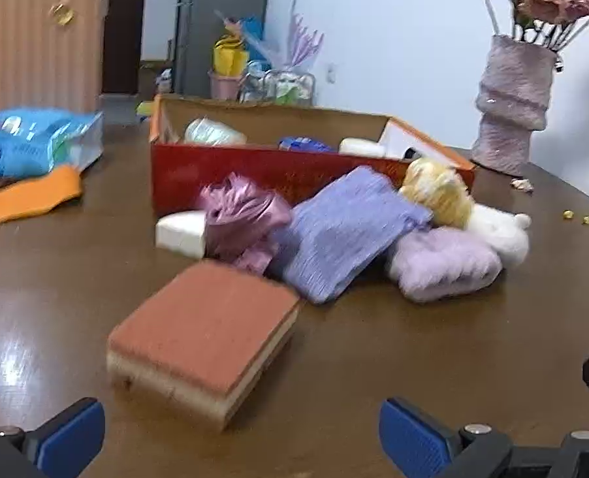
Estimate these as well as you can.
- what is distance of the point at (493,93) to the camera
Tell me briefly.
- Relative to the camera, the point at (493,93) sits at a depth of 77.5 cm.
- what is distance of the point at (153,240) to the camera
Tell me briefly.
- Relative to the camera, the point at (153,240) sits at a depth of 38.9 cm.
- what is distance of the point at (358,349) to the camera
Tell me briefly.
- Relative to the camera, the point at (358,349) sits at a depth of 30.4 cm.
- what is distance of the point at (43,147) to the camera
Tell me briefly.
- Relative to the camera, the point at (43,147) sits at a depth of 46.1 cm.
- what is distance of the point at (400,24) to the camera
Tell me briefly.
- Relative to the camera, the point at (400,24) sits at a depth of 153.1 cm.
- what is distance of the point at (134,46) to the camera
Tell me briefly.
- Relative to the camera, the point at (134,46) sits at a depth of 432.6 cm.
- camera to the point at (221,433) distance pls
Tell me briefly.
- The z-distance from the camera to the point at (221,433) is 22.3 cm.
